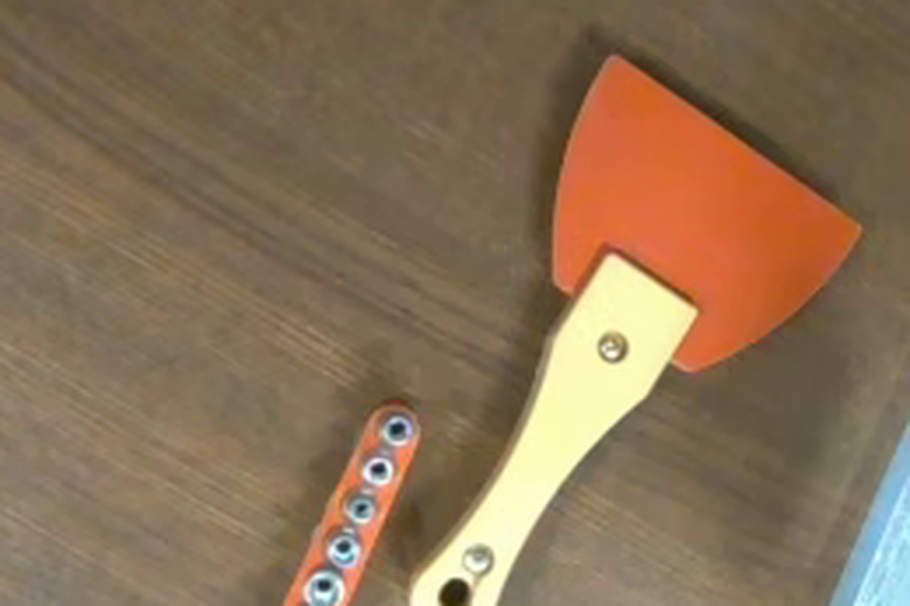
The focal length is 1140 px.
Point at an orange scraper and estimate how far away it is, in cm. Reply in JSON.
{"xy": [701, 243], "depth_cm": 35.6}
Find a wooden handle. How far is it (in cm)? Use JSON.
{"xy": [624, 324], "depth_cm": 35.0}
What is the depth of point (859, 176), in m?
0.380
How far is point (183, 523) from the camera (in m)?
0.343
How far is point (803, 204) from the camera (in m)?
0.362
